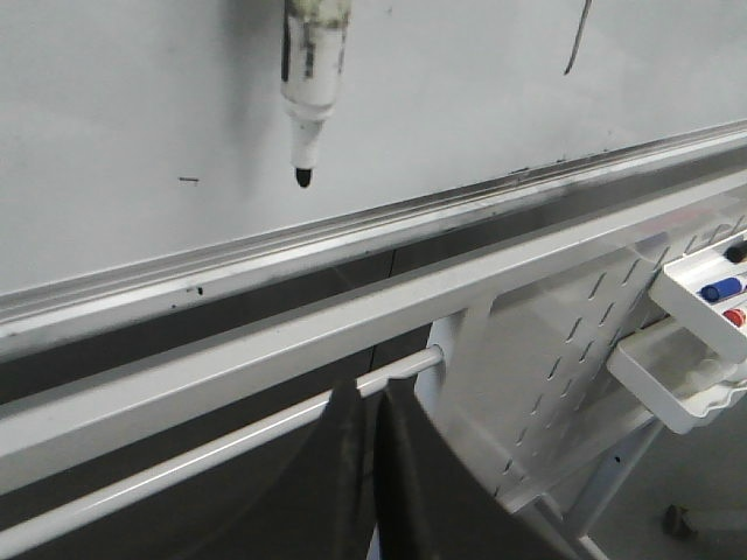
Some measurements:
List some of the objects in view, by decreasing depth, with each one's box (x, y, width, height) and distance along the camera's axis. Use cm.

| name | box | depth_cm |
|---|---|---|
| white plastic tray | [607, 318, 140, 116] | 50.7 |
| blue marker | [700, 273, 47, 30] | 47.2 |
| white plastic tray | [650, 231, 97, 132] | 44.9 |
| white marker | [281, 0, 70, 187] | 13.1 |

